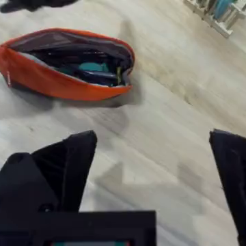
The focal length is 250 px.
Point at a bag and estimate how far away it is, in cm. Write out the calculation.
Location: (64, 65)
Edge pixels: (59, 98), (67, 28)
Span in pixels = √((67 - 59)² + (98 - 28)²) = 70 px
Real span ≈ 11.3 cm
Depth = focal length · real span / span in pixels = 250 · 11.3 / 70 = 40.4 cm
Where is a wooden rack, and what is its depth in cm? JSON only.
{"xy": [217, 13], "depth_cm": 50.9}
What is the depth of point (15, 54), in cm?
36.9
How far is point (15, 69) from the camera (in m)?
0.394
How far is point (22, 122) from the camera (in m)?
0.441
